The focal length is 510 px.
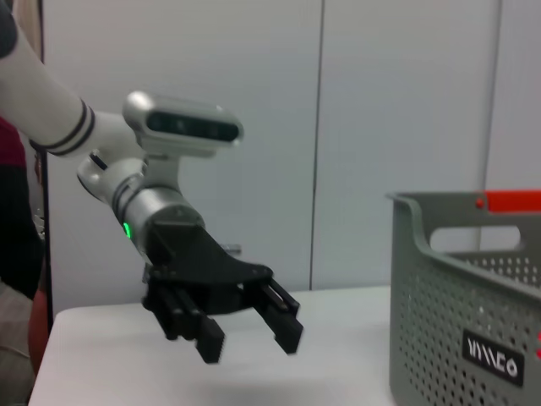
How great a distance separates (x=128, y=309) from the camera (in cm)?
74.2

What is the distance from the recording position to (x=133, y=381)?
533 mm

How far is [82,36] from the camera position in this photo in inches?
28.73

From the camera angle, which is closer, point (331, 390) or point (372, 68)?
point (331, 390)

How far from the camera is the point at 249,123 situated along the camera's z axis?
795mm

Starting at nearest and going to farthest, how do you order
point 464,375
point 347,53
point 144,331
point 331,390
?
point 464,375 → point 331,390 → point 144,331 → point 347,53

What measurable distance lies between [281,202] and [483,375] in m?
0.508

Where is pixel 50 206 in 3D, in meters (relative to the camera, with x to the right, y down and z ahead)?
(-0.342, 0.003, 0.783)

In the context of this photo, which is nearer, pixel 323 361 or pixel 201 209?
pixel 323 361

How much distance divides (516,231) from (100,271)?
2.196 ft

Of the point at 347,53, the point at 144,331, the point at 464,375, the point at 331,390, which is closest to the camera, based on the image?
the point at 464,375

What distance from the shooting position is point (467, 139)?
87.3 centimetres

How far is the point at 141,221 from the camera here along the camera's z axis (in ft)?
1.506

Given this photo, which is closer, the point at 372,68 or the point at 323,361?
the point at 323,361

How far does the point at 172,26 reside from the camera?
748mm

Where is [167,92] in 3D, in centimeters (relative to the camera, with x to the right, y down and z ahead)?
(-16.1, -16.8, 76.5)

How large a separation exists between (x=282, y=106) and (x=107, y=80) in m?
0.261

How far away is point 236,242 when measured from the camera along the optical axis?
82.7cm

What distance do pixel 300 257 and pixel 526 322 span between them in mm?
549

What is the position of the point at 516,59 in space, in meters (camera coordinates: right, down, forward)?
(0.387, -0.234, 0.830)

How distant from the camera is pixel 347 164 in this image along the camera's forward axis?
2.752 ft

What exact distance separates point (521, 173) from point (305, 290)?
39.8 cm

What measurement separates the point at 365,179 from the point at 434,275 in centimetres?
45.5
